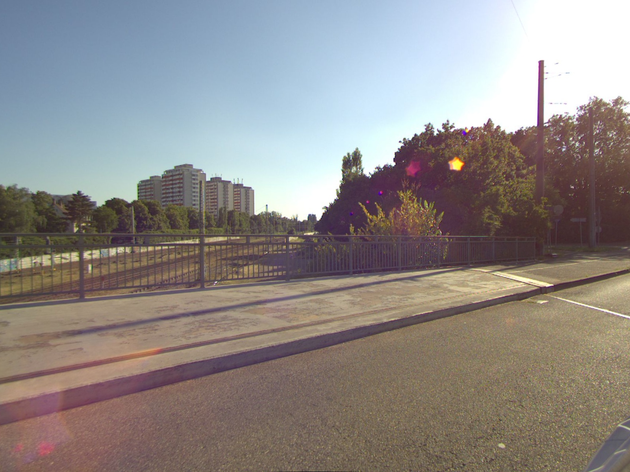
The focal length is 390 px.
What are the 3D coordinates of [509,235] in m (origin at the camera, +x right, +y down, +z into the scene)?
(9.36, -0.05, 18.74)

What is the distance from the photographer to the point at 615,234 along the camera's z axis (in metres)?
48.1

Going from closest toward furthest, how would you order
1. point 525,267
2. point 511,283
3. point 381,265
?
point 511,283 → point 381,265 → point 525,267

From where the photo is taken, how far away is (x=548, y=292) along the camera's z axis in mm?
10100

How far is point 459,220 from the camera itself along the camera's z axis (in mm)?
20816

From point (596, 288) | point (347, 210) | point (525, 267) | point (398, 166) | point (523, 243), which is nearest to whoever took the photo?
point (596, 288)

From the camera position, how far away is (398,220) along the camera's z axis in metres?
15.3

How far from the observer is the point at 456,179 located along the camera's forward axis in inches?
935

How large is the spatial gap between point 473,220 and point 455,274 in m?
8.36

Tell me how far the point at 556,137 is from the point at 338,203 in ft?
133

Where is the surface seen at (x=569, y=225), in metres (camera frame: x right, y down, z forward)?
(32.68, -1.27, 49.92)

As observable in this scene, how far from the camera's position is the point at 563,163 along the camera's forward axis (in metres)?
50.3

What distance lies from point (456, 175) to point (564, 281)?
13283 millimetres

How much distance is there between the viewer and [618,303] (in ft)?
27.9

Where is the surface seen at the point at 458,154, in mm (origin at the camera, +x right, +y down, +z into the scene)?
(8731, -4761, 23584)

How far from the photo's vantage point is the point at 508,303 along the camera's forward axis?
27.9 ft

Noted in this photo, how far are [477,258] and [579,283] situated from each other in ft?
18.8

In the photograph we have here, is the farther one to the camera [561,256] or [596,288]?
[561,256]

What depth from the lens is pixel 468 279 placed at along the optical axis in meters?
11.1

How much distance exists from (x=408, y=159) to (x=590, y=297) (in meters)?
23.5

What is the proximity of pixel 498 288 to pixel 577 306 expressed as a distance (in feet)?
5.37

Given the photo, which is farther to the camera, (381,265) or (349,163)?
(349,163)

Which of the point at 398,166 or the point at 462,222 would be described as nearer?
the point at 462,222
